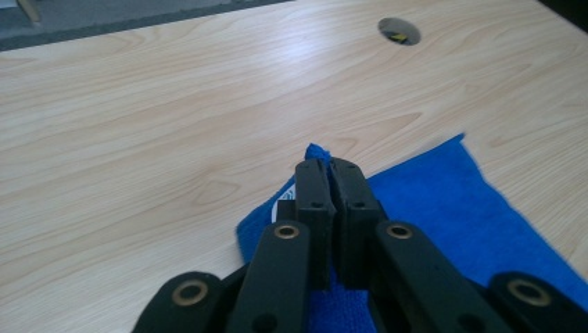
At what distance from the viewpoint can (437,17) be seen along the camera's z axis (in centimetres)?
35.5

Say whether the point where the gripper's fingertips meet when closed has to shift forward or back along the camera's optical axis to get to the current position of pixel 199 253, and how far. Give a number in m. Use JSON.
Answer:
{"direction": "forward", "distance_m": 0.063}

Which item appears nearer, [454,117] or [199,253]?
[199,253]

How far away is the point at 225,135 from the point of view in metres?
0.224

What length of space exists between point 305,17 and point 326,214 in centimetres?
29.2

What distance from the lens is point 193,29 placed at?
28.2 cm

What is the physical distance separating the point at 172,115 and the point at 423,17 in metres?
0.306

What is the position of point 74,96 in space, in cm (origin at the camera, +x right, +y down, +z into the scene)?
(-16.5, -5.3, 22.3)

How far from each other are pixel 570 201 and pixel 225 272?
0.267m

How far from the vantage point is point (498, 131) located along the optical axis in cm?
26.6

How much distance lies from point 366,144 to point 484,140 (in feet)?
0.358

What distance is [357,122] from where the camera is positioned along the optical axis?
0.248 meters

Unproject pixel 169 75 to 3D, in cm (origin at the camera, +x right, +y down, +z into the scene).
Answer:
(-10.3, -7.5, 24.7)

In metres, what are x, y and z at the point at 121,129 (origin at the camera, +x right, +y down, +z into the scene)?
(-0.124, -0.026, 0.214)

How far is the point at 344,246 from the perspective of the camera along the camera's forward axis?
0.081 metres

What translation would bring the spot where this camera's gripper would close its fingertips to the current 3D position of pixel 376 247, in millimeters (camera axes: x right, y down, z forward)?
(10, 12, -41)

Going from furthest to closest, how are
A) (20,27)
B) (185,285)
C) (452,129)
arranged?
(20,27)
(452,129)
(185,285)

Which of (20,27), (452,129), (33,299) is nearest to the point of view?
(33,299)

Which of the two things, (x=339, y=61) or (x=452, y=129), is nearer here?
(x=452, y=129)

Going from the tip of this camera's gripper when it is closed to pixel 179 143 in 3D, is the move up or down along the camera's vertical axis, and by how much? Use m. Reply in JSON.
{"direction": "up", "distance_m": 0.024}

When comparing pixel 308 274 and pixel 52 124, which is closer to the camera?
pixel 308 274

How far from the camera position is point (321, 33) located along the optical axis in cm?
30.6

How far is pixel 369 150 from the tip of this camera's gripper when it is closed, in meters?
0.133

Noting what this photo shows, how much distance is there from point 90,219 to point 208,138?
0.294ft

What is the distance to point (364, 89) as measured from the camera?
27.1cm

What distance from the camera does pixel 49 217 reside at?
17.6 cm

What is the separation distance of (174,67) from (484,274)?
0.278 meters
